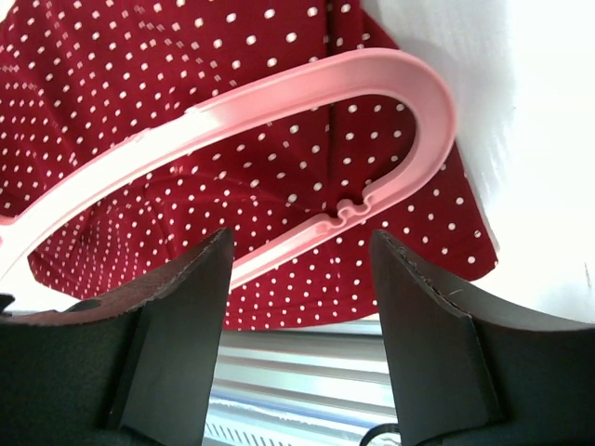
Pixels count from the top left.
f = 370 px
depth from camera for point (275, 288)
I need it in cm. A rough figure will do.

26 cm.

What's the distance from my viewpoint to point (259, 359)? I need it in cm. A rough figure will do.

31 cm.

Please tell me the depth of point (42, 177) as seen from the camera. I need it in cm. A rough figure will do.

28 cm.

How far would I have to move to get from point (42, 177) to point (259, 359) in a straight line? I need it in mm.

228 mm.

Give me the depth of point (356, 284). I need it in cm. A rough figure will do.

22 cm.

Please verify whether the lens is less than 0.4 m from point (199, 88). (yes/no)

Yes.

